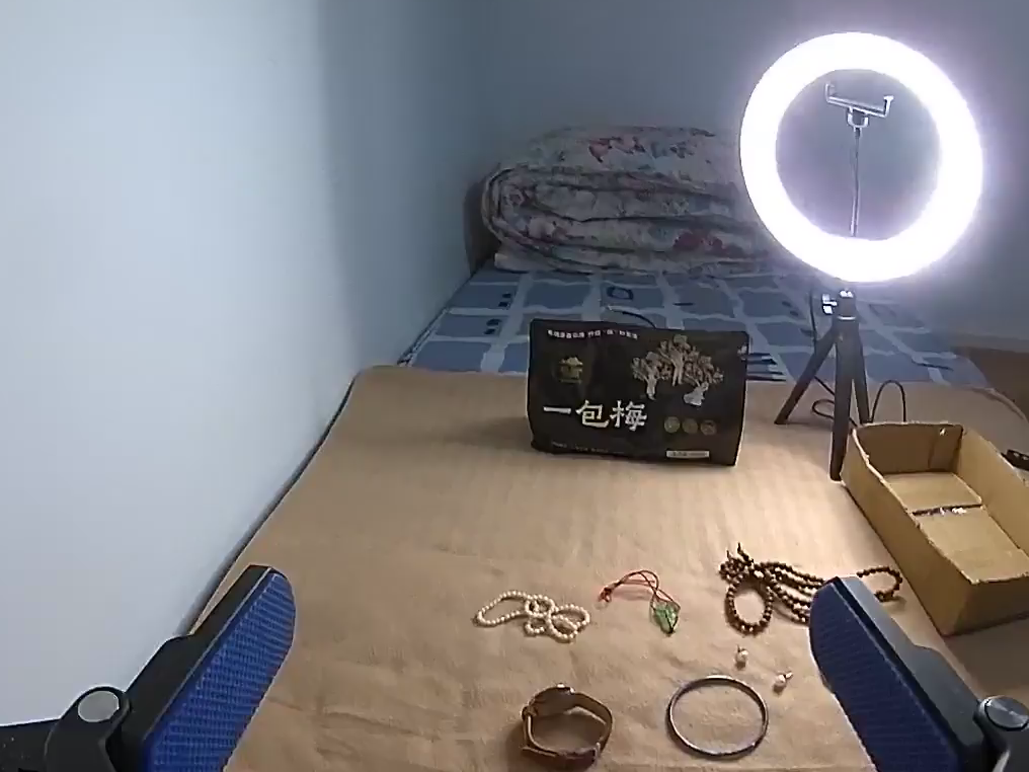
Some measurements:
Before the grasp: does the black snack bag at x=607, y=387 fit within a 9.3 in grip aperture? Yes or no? Yes.
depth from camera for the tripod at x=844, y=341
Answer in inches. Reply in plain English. The tripod at x=844, y=341 sits 25.0 in from the camera.
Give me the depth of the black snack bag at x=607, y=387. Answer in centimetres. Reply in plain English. The black snack bag at x=607, y=387 appears at a camera distance of 66.7 cm.
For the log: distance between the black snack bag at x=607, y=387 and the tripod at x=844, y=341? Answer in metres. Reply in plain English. The estimated distance from the tripod at x=844, y=341 to the black snack bag at x=607, y=387 is 0.271 m.
